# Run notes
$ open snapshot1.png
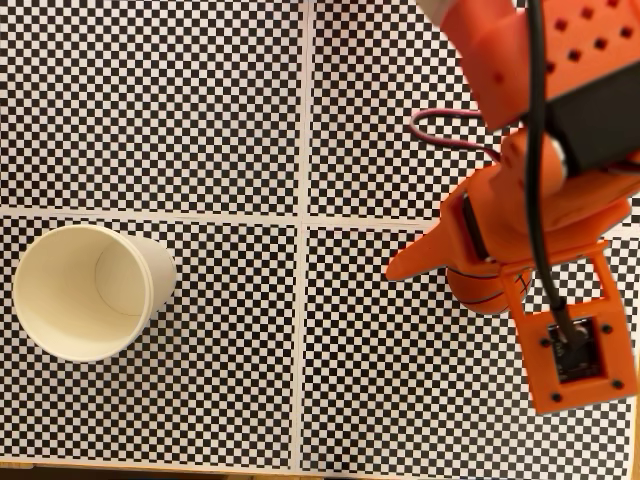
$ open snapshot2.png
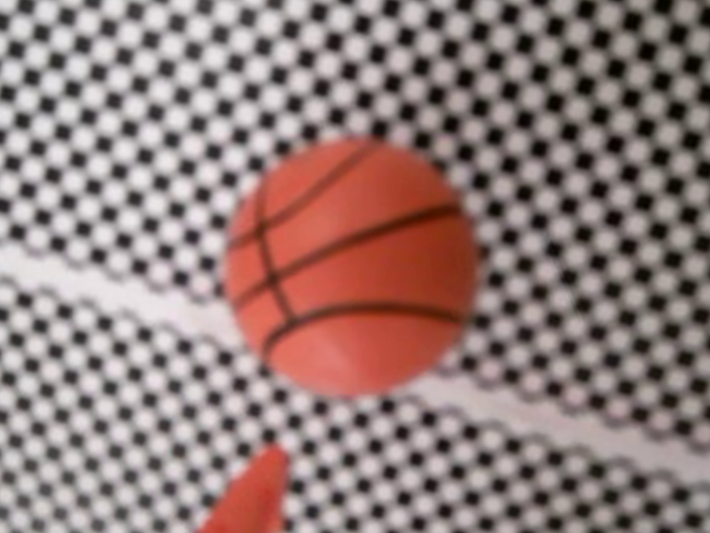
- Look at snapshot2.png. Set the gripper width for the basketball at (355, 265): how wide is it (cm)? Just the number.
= 5.0
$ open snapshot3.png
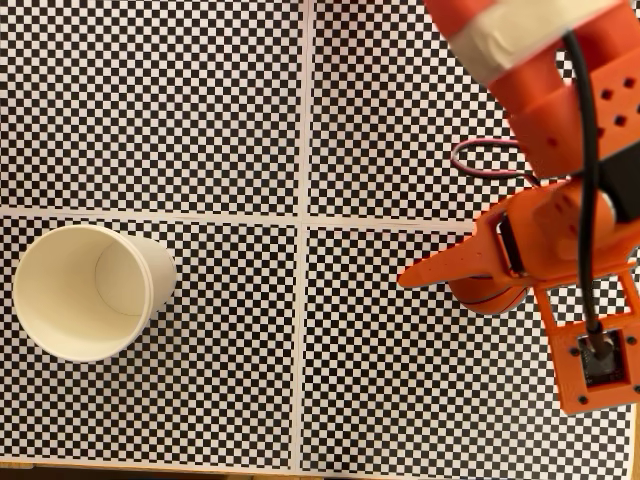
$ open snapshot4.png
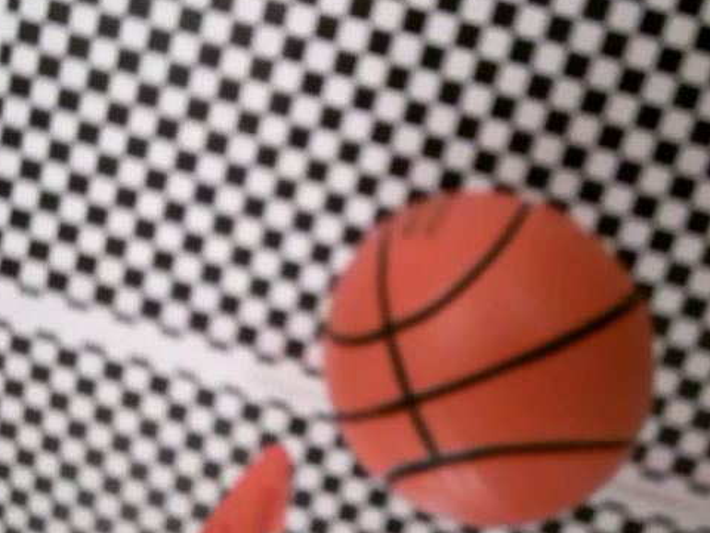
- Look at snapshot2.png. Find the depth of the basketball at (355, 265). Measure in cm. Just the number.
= 9.3
